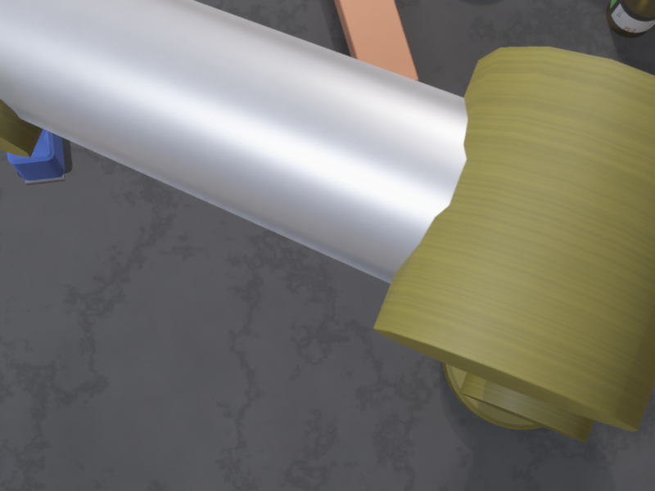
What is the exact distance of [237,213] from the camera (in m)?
0.40

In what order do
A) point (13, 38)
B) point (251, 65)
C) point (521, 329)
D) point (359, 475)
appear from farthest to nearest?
point (359, 475), point (13, 38), point (251, 65), point (521, 329)

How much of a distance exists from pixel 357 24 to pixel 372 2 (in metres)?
0.02

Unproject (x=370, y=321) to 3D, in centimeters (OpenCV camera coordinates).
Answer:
(3.7, 6.5, 89.0)

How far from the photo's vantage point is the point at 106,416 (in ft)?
2.89

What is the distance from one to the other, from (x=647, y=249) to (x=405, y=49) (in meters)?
0.58

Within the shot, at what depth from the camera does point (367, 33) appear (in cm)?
87.7

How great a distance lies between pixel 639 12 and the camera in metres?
0.86

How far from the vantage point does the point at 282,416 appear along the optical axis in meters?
0.88

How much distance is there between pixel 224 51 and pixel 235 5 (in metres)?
0.56

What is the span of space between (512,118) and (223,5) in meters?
0.63

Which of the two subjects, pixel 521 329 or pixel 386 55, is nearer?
pixel 521 329

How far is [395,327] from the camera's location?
13.43 inches

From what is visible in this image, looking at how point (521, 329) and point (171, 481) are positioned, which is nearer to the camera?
point (521, 329)

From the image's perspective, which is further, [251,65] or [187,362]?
[187,362]

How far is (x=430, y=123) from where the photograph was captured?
35.6 cm

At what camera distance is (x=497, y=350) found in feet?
1.04

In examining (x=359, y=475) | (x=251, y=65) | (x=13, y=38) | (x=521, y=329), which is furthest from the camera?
(x=359, y=475)

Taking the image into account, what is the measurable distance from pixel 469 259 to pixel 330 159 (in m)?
0.07

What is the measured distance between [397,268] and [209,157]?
82mm

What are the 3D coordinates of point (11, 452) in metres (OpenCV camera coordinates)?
(-0.268, 0.176, 0.878)

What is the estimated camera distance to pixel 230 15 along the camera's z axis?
16.05 inches

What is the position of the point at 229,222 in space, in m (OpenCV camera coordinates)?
(-0.085, -0.020, 0.901)
